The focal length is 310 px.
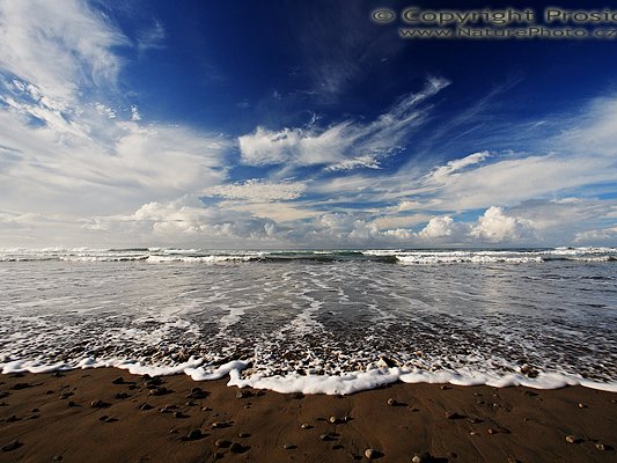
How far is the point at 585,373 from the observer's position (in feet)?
17.3

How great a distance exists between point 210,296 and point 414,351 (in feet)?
31.7

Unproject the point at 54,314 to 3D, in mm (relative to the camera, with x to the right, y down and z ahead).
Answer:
(-7883, 2599, 10061)

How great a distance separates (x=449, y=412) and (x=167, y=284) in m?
16.9

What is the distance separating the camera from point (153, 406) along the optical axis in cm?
449

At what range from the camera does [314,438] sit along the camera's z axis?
3700 millimetres

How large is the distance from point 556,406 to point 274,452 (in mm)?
3908

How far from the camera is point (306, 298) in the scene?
43.3 feet

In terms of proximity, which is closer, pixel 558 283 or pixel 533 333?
pixel 533 333

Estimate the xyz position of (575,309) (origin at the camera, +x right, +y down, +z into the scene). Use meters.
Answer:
(9.00, 2.64, 10.18)

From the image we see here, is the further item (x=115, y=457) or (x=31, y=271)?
(x=31, y=271)

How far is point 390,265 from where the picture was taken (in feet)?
104

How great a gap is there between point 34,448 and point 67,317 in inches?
284

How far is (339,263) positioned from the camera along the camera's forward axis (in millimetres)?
34792

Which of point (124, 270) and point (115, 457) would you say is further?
point (124, 270)

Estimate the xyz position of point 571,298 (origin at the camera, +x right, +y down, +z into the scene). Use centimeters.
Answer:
(1077, 275, 1242)

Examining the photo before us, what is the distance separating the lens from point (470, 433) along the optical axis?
370 cm

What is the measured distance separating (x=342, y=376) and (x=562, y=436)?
2953 mm

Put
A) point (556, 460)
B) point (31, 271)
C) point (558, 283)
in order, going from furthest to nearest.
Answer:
point (31, 271) > point (558, 283) > point (556, 460)

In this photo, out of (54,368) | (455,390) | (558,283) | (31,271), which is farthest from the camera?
(31,271)

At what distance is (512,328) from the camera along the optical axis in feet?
26.6

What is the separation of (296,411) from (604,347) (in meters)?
6.84

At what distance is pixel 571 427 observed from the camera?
3.78 m
